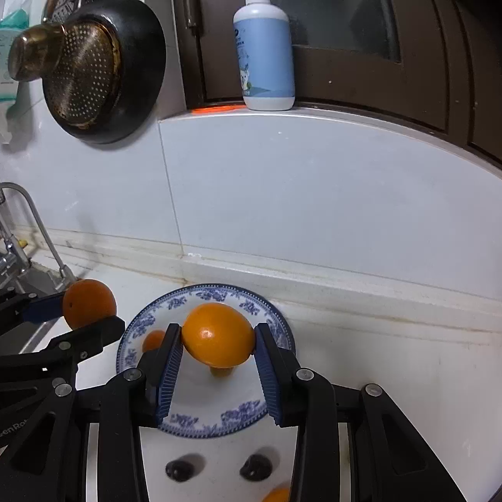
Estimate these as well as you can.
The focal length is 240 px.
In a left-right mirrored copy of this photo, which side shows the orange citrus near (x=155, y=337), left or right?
right
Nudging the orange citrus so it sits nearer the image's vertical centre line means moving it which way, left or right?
right
